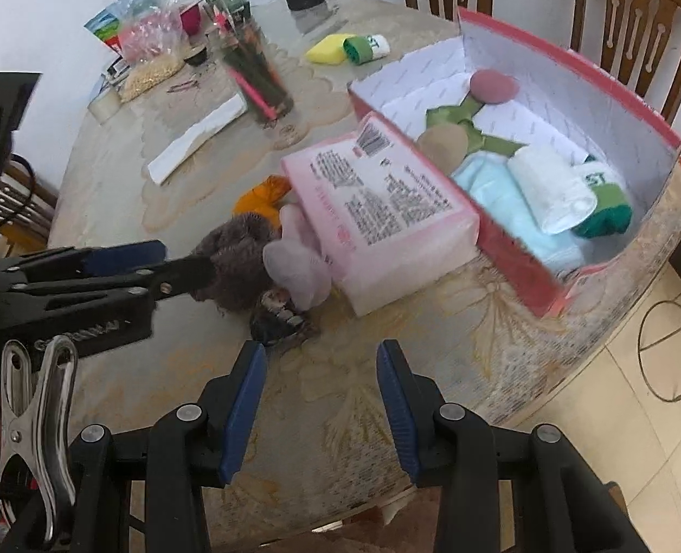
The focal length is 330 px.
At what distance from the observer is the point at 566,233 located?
197 millimetres

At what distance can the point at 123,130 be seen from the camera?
54.0cm

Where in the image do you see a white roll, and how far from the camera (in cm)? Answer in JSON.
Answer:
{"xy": [551, 187], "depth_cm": 18.9}

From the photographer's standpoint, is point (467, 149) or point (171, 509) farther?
point (467, 149)

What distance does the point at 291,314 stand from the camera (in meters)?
0.224

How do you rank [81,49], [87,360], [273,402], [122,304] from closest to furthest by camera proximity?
[122,304] → [273,402] → [87,360] → [81,49]

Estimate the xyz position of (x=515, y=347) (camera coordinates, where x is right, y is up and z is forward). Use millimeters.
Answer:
(119, -48, 200)

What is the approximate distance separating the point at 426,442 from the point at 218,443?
0.050 metres

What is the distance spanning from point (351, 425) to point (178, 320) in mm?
181

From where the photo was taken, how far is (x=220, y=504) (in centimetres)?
19.5

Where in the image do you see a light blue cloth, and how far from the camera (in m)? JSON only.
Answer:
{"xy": [513, 209], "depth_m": 0.211}

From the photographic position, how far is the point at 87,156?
554 mm

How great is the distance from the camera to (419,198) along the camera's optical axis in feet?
0.686

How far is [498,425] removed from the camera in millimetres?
181

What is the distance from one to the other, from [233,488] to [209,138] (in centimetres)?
41.5

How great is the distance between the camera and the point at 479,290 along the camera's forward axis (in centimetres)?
22.5

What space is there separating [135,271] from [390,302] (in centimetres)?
16.2

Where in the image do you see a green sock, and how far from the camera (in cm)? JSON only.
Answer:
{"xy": [605, 209], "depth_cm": 17.3}

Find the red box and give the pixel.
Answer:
[586, 72]

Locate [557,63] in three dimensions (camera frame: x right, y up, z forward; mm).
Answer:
(198, 185, 205)

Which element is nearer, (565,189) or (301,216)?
(565,189)
